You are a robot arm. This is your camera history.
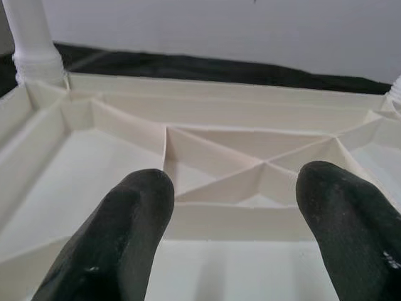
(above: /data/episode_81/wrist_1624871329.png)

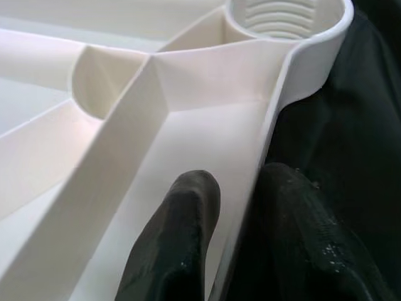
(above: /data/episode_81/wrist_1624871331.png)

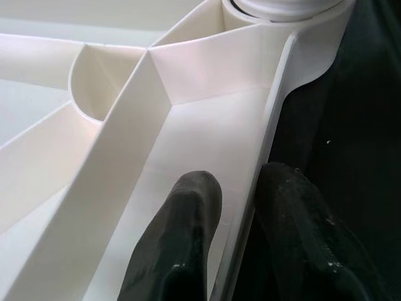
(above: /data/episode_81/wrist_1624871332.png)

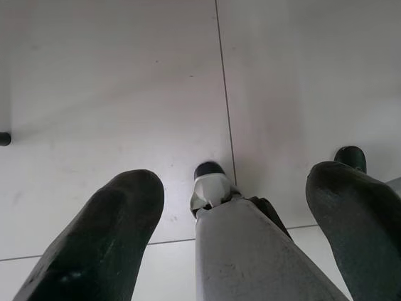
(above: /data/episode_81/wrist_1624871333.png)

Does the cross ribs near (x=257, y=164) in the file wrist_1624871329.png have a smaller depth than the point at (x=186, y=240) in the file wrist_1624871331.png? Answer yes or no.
No.
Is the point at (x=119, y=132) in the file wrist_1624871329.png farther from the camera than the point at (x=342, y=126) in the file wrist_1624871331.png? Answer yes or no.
Yes.
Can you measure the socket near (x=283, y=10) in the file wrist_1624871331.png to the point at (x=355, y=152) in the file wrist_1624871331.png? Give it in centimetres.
8.6 cm.
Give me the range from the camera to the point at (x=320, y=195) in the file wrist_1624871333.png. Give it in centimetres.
9.3 cm.
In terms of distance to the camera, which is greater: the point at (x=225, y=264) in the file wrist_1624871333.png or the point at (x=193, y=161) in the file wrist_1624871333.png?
The point at (x=193, y=161) in the file wrist_1624871333.png.
